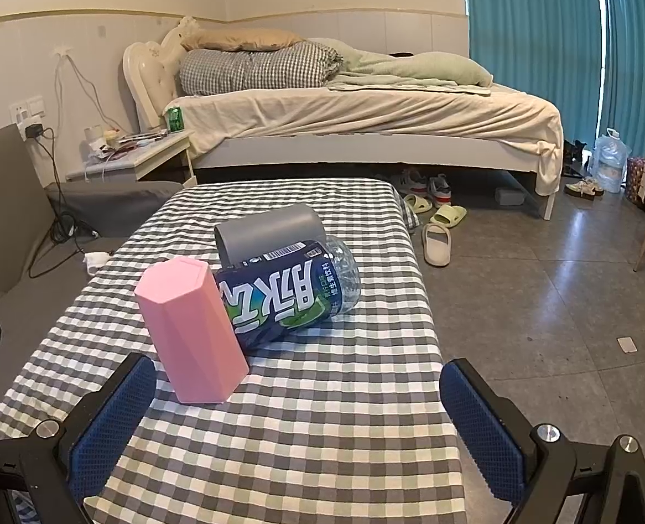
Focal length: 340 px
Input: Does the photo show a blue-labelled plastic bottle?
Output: Yes.
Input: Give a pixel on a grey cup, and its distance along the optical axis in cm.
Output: (270, 233), 32 cm
